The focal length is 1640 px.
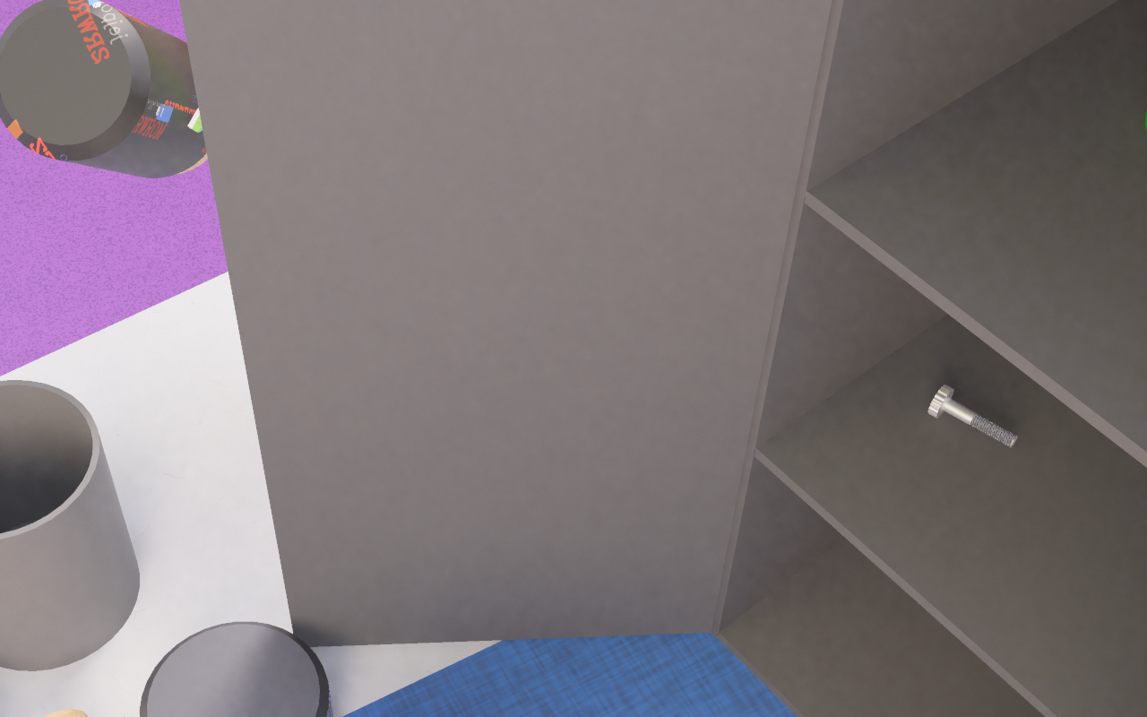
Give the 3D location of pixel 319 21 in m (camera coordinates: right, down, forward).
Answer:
(-0.079, -0.105, 0.512)

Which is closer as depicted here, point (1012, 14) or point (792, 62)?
point (792, 62)

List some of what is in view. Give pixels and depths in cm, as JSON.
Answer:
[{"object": "jar", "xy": [99, 90], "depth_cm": 67.2}]

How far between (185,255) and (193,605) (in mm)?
1388

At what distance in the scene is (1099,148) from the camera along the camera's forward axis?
0.60m

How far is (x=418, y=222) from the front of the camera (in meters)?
0.58

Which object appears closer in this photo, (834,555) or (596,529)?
(596,529)

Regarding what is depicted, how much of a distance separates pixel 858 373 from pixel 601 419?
123 mm

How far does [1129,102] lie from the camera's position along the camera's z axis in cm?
61.7

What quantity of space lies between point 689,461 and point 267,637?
219 mm

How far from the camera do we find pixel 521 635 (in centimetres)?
80.1

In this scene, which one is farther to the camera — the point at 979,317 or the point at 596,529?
the point at 596,529

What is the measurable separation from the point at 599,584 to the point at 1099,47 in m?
0.33

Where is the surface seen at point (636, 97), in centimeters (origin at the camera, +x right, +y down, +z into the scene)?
(2.1, -8.6, 54.4)

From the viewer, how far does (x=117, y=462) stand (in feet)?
2.85

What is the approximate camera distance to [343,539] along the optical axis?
2.390ft

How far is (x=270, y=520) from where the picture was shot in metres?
0.85

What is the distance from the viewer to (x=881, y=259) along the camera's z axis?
1.855ft
